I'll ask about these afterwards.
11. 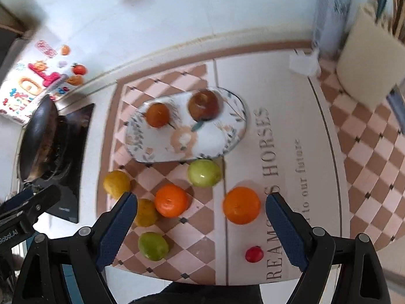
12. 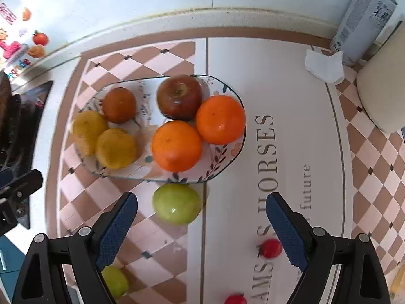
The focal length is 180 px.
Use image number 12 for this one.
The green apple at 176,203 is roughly 60mm across.
